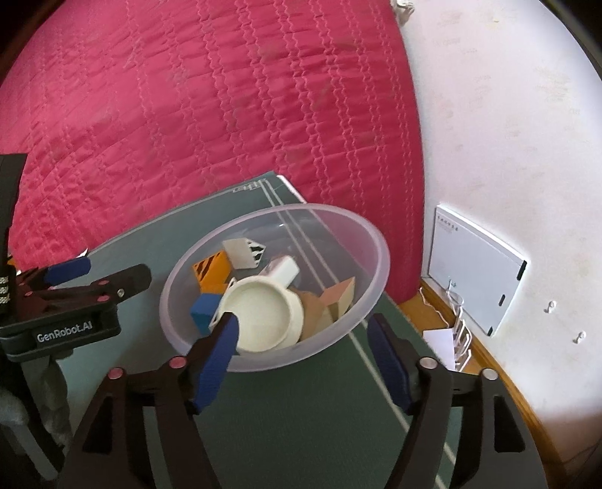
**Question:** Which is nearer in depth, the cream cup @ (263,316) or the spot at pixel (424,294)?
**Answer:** The cream cup @ (263,316)

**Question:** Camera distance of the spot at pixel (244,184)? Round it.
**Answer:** About 22in

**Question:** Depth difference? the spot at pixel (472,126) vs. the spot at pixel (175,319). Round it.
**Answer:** About 10in

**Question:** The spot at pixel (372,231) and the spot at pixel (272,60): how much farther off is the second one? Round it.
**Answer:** About 9in

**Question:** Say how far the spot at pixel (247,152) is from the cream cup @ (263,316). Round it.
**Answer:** About 20in

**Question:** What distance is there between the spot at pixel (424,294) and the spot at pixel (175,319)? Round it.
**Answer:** About 42in

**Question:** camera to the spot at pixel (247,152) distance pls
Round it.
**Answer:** About 22in

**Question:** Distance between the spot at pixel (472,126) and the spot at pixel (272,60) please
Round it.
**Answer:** About 23in

